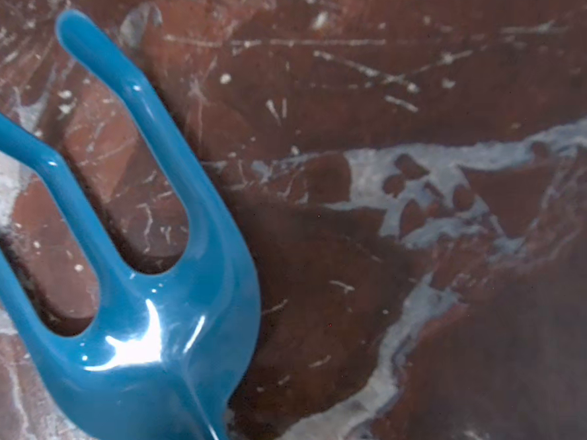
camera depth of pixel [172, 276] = 11.3 centimetres
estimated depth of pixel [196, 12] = 11.6 centimetres
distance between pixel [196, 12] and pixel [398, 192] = 6.6 centimetres
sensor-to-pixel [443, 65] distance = 11.5 centimetres
